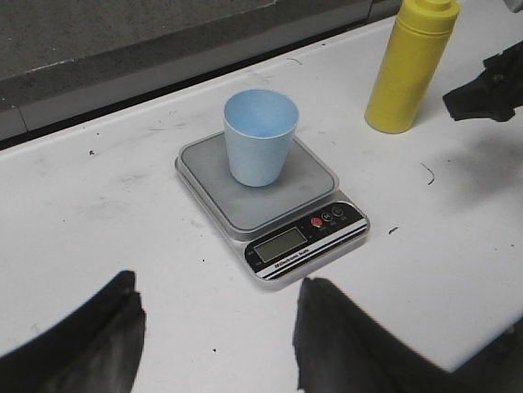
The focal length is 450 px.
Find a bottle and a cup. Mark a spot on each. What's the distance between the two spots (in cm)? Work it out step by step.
Bottle: pixel (423, 27), depth ≈ 49.3 cm
Cup: pixel (261, 117), depth ≈ 48.4 cm
Difference in the image plane ≈ 20.2 cm
Depth difference = 49.3 − 48.4 = 0.9 cm
Total distance = √(difference in the image plane² + depth difference²) = √(20.2² + 0.9²) = 20.2 cm
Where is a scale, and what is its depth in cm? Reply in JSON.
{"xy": [287, 227], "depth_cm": 47.6}
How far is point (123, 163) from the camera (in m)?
0.564
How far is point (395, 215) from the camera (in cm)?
51.9
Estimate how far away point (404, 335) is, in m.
0.425
